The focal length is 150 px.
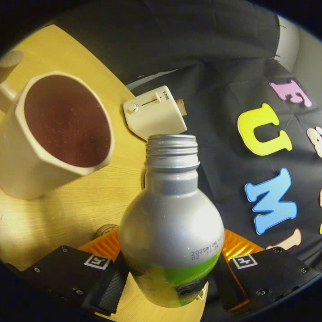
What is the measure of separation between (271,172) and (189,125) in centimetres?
48.3

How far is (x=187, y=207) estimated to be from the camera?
7.2 cm

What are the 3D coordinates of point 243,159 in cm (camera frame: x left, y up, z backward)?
(-37.6, 0.9, -59.7)

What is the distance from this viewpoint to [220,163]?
624 millimetres

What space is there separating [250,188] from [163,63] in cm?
91.4

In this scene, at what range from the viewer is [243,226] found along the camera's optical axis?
1.761 feet

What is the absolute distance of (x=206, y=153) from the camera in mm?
649

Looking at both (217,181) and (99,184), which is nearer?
(99,184)

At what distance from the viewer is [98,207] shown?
6.33 inches

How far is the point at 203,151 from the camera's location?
654 millimetres

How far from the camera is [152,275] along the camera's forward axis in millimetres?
62

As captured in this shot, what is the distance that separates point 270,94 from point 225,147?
1.760ft

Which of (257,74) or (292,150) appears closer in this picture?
(292,150)

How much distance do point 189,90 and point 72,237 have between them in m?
0.863

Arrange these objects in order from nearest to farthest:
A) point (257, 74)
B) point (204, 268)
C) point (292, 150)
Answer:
1. point (204, 268)
2. point (292, 150)
3. point (257, 74)

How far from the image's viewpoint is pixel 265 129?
58.9 cm

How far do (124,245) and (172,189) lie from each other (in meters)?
0.050

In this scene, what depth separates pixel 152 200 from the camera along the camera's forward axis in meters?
0.076

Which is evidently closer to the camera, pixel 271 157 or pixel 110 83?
pixel 110 83

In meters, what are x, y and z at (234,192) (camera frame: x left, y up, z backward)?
(-0.326, -0.162, -0.583)

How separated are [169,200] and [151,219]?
0.015m

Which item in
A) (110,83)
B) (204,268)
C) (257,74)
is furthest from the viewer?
(257,74)

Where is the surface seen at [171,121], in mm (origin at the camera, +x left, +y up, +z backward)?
(-29, 130, -404)
